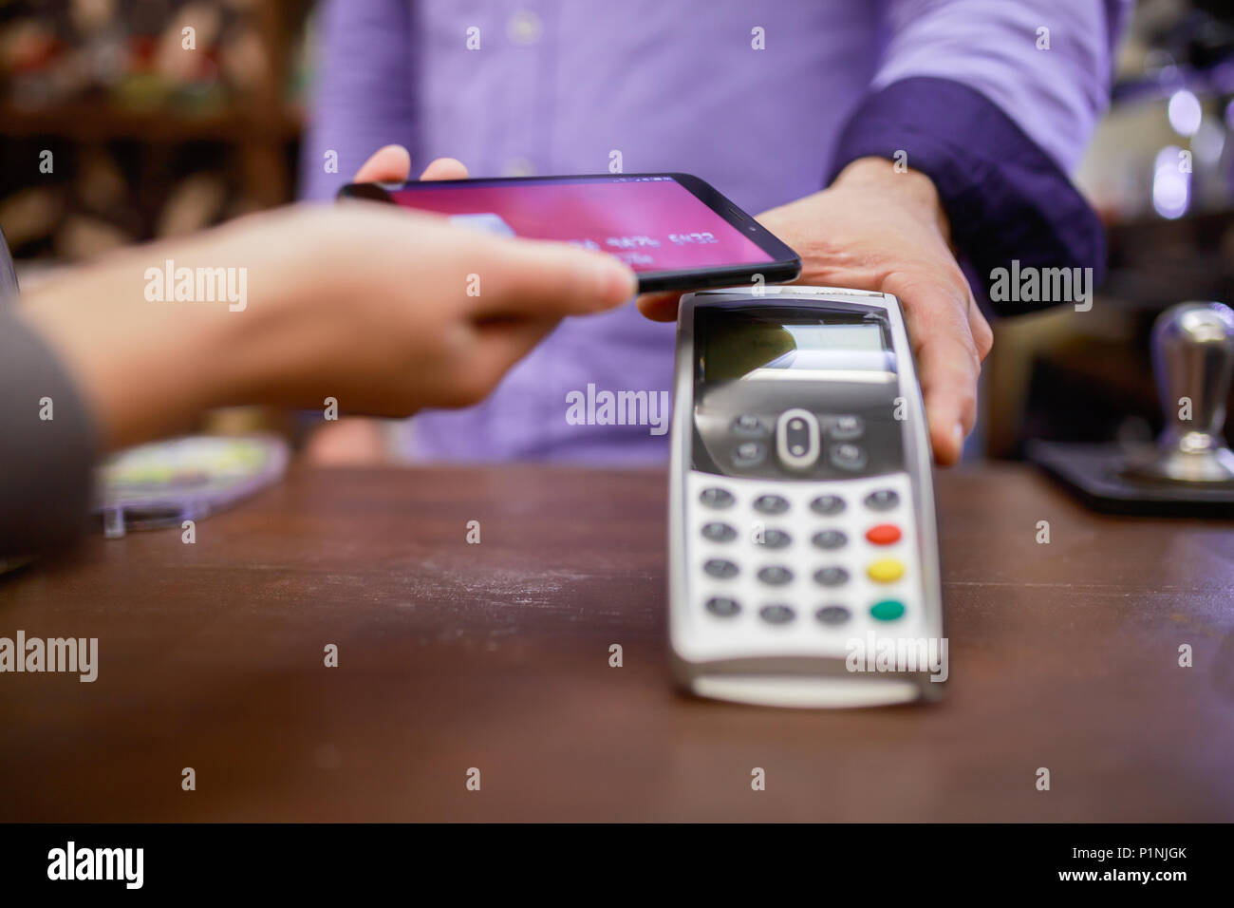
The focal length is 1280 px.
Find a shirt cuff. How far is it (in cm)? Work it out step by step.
Location: (980, 178)
Endpoints: (869, 94), (1101, 277)
Size in the image = √((1101 − 869)² + (277 − 94)²) = 295 px
Real size ≈ 10.9 cm
Depth = focal length × real size / size in the image = 1280 × 10.9 / 295 = 47.3 cm
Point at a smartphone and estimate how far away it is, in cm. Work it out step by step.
Location: (613, 221)
Endpoints: (344, 188), (798, 258)
Size in the image = √((798 − 344)² + (258 − 188)²) = 459 px
Real size ≈ 13.9 cm
Depth = focal length × real size / size in the image = 1280 × 13.9 / 459 = 38.8 cm
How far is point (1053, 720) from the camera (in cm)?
31.2
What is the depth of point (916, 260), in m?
0.408
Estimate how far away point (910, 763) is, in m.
0.298
